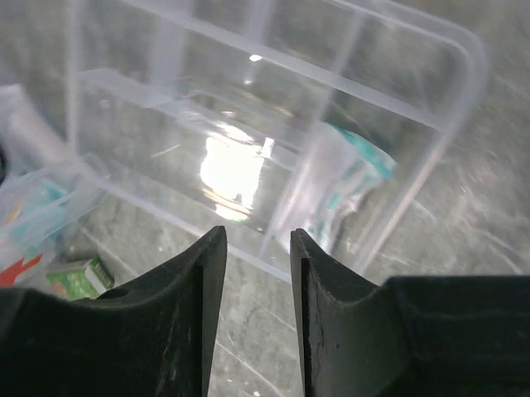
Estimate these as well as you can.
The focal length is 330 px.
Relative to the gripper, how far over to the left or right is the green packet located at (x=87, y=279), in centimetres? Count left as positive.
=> +15.8
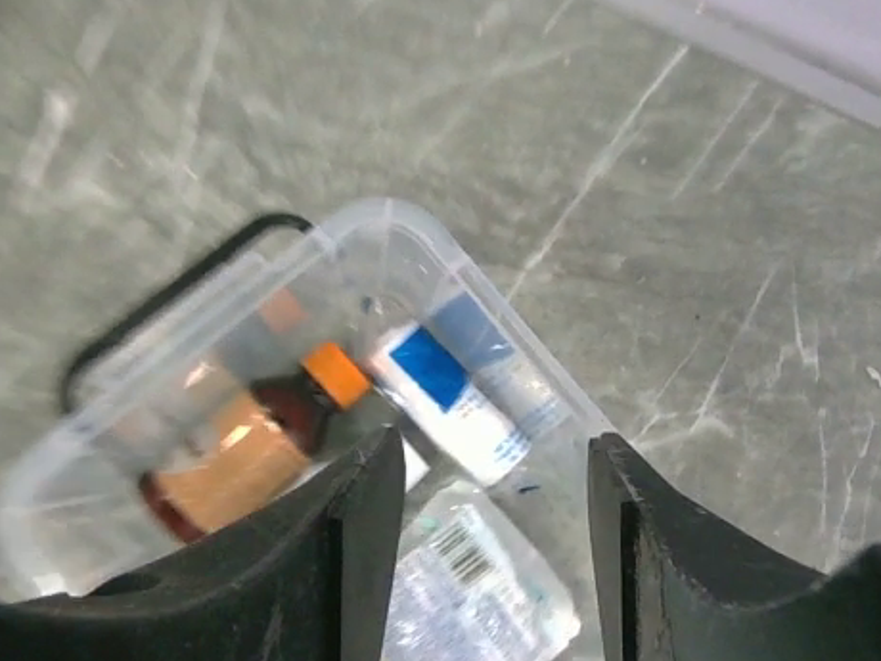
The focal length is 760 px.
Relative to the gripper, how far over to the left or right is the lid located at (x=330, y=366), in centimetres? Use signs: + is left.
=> +8.1
